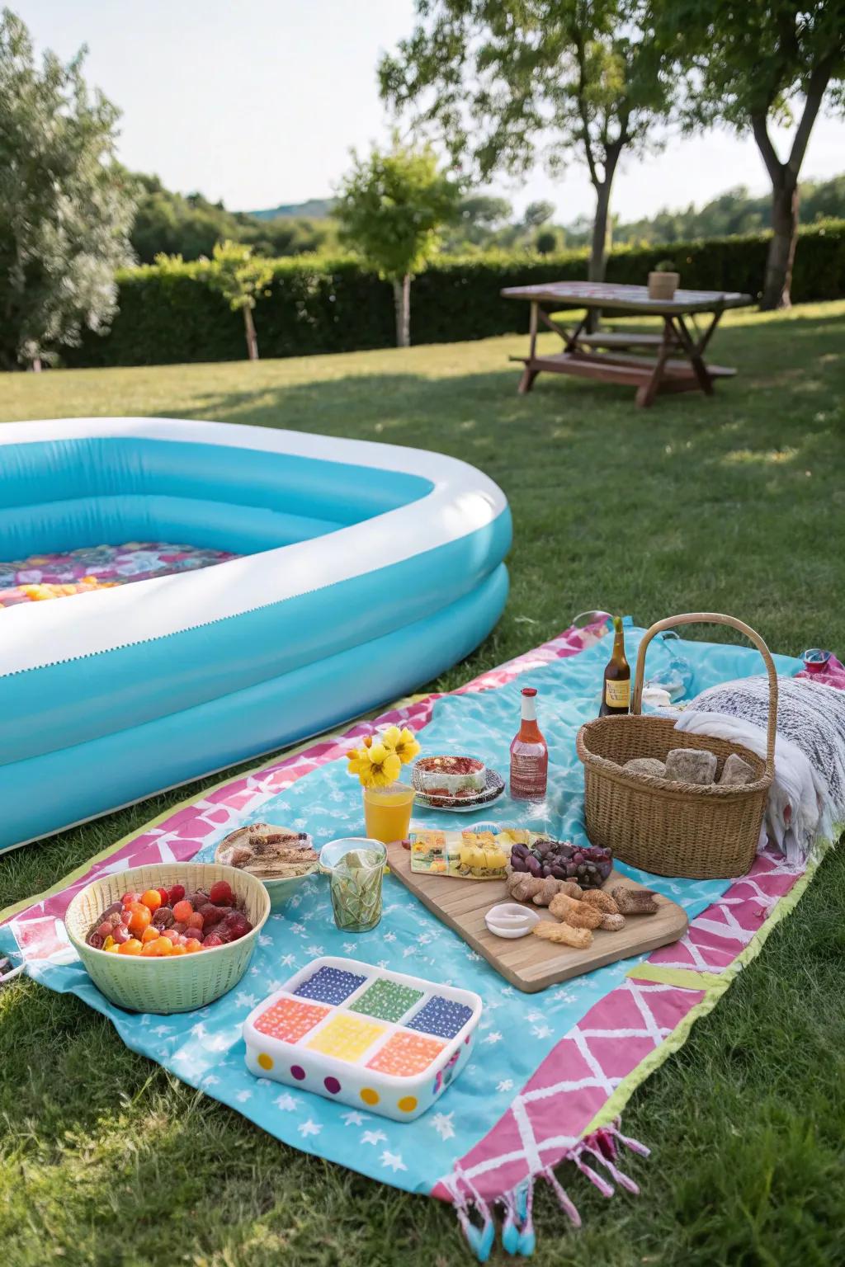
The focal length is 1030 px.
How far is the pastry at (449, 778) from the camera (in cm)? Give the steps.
Opposite edges: (411, 775), (485, 778)
Physical span ~ 19.8 cm
Apparent span = sqrt((485 - 411)**2 + (778 - 775)**2) = 74 px
Distance from the camera = focal length * physical span / apparent span = 1030 * 19.8 / 74 = 275.6 cm
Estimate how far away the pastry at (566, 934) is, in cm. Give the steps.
Opposite edges: (534, 927), (592, 941)
Physical span ~ 12.3 cm
Apparent span = sqrt((592 - 534)**2 + (941 - 927)**2) = 60 px
Distance from the camera = focal length * physical span / apparent span = 1030 * 12.3 / 60 = 211.2 cm
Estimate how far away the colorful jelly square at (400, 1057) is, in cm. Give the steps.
Opposite edges: (365, 1067), (445, 1045)
Physical span ~ 13.9 cm
Apparent span = sqrt((445 - 365)**2 + (1067 - 1045)**2) = 83 px
Distance from the camera = focal length * physical span / apparent span = 1030 * 13.9 / 83 = 172.5 cm
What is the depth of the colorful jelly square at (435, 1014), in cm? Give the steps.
Opposite edges: (406, 1027), (473, 1011)
Physical span ~ 12.2 cm
Apparent span = sqrt((473 - 406)**2 + (1027 - 1011)**2) = 69 px
Distance from the camera = focal length * physical span / apparent span = 1030 * 12.2 / 69 = 182.1 cm
